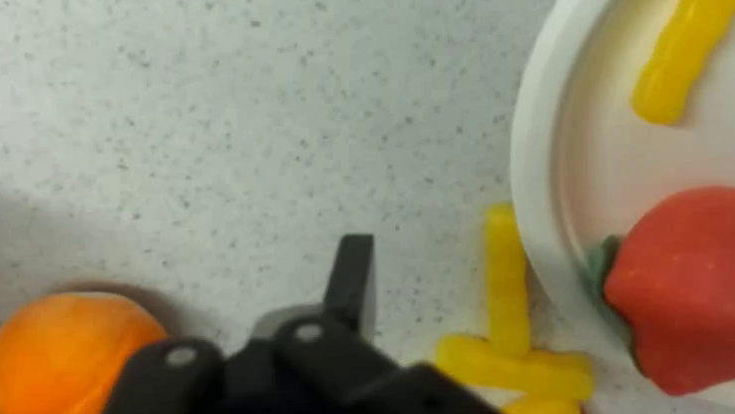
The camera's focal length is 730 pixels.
(1) Now find how far the spot at column 477, row 359 is from the spot at column 325, row 95. Report lengths in inches. Answer in JSON.
Solution: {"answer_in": 3.9}
(2) hey which is further back, the spot at column 320, row 376 or the spot at column 477, row 359
Answer in JSON.
Solution: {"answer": "spot at column 477, row 359"}
(3) Estimate the distance from the camera to the spot at column 88, row 369. Report lengths in inches. Answer in JSON.
Solution: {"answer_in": 8.7}
(4) please estimate depth for the spot at column 384, row 169
Report lengths in inches. Answer in JSON.
Solution: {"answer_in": 8.8}
(5) i need the depth for the spot at column 260, row 384
Report lengths in inches. Answer in JSON.
Solution: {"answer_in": 4.5}
(6) what is distance of the spot at column 325, row 95 to the camera
Report lengths in inches. Answer in JSON.
Solution: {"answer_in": 8.4}
(7) I'm checking: the spot at column 562, row 102 further than 10 in from the camera? Answer in JSON.
Solution: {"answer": false}
